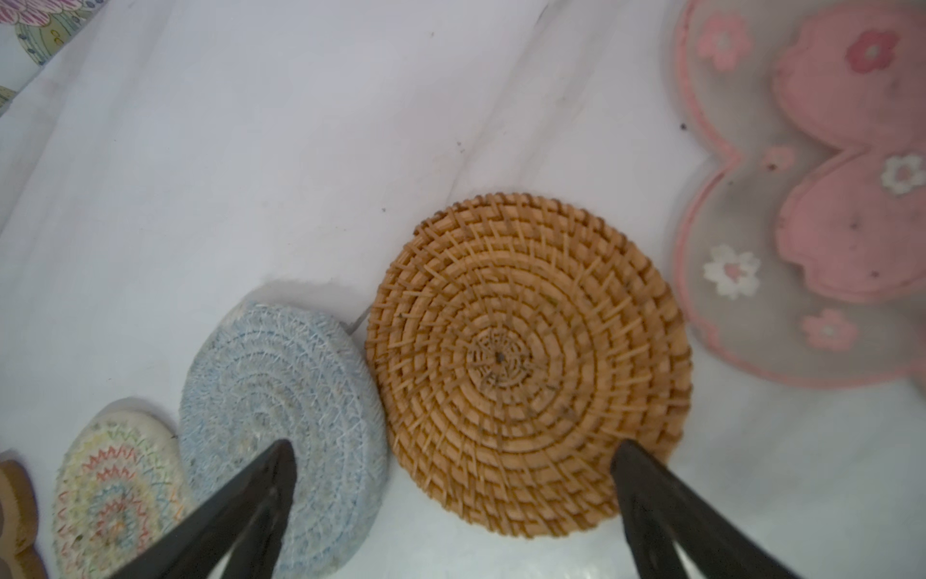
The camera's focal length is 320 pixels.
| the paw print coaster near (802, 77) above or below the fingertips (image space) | above |
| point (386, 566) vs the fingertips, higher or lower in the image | lower |
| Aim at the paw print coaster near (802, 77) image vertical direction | up |
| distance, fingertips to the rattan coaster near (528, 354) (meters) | 0.040 |
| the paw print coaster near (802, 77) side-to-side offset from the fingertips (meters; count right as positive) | 0.101 |
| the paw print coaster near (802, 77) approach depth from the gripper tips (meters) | 0.043 |
